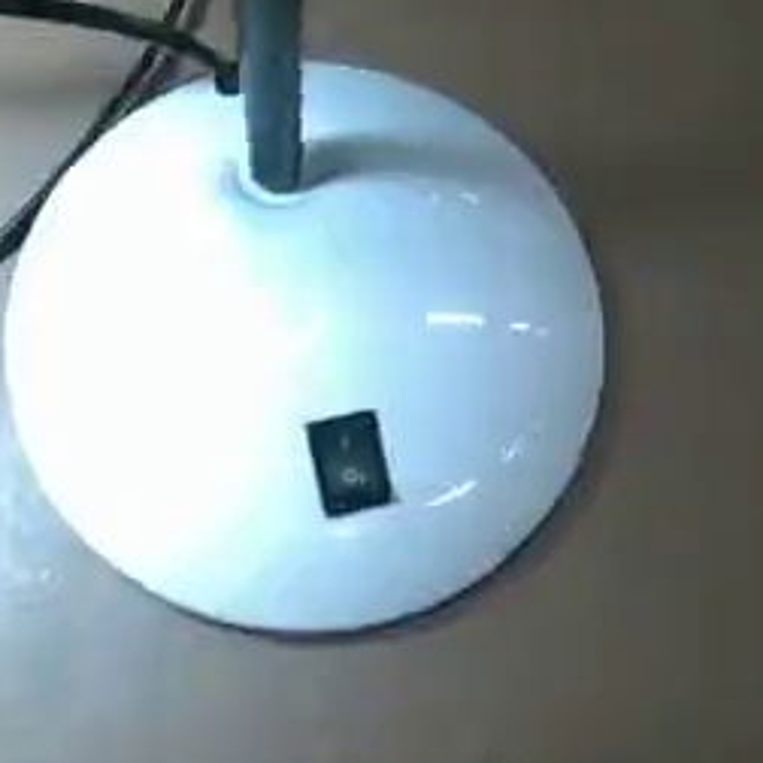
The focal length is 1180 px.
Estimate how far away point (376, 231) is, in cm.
27.3
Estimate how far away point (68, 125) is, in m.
0.289
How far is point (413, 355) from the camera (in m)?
0.272
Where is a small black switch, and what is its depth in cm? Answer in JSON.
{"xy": [346, 443], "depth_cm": 26.5}
